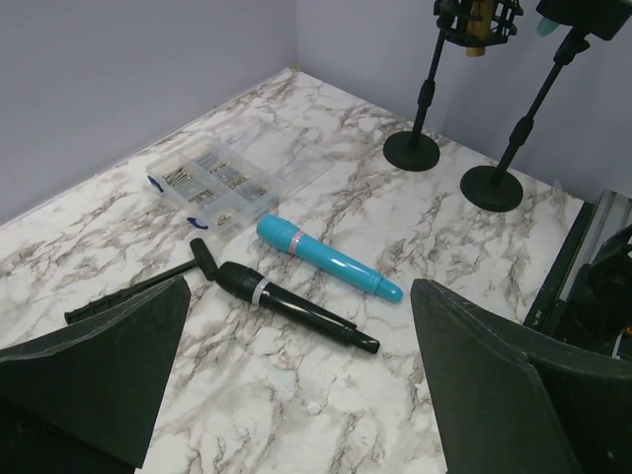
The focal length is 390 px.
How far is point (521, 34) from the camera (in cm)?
64.7
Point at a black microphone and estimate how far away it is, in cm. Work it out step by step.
Position in the image: (240, 280)
Edges: (218, 270), (377, 349)
Apparent size = √((377 − 218)² + (349 − 270)²) = 178 px
Real size ≈ 23.5 cm
Depth = focal length × real size / apparent size = 390 × 23.5 / 178 = 51.5 cm
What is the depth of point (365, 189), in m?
0.694
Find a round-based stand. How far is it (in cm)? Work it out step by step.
Position in the image: (504, 197)
Edges: (463, 177), (519, 201)
Apparent size = √((519 − 463)² + (201 − 177)²) = 61 px
Real size ≈ 10.5 cm
Depth = focal length × real size / apparent size = 390 × 10.5 / 61 = 67.1 cm
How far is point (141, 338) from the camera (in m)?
0.111
